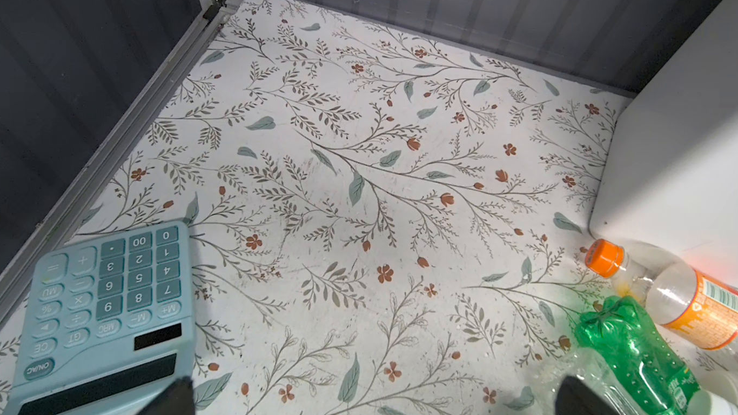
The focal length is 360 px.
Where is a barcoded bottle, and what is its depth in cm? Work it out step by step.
Location: (727, 320)
Edge pixels: (674, 332), (707, 274)
Span in the image = √((707 − 674)² + (332 − 274)²) = 67 px
Real span ≈ 5.4 cm
Distance from the camera = focal length × real span / span in the image = 360 × 5.4 / 67 = 29.0 cm
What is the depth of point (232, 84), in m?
0.43
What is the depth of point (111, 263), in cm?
30.5
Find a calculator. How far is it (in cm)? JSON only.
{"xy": [108, 336], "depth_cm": 27.3}
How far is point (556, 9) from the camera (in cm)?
47.6
